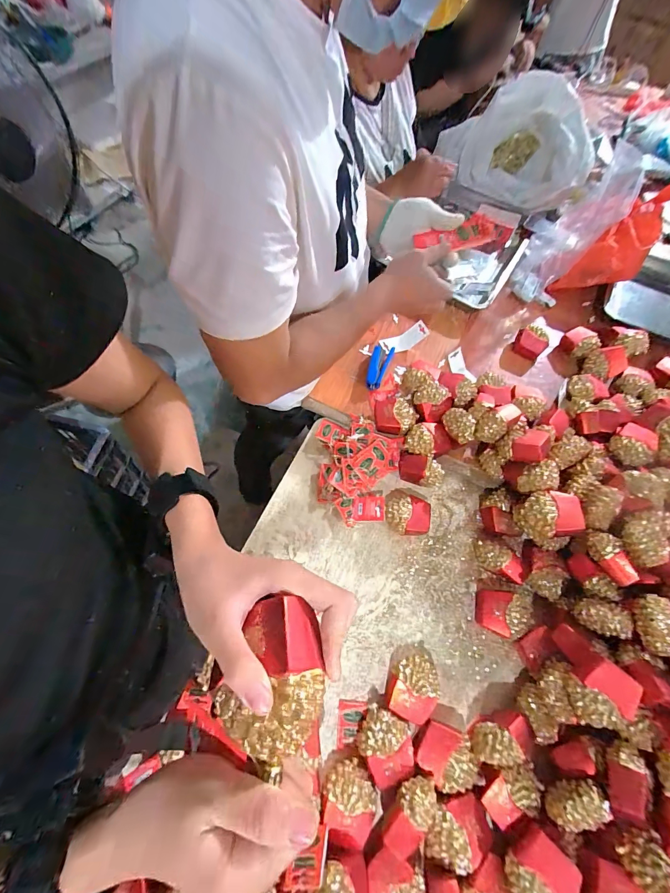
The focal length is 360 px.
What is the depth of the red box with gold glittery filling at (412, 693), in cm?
53.8
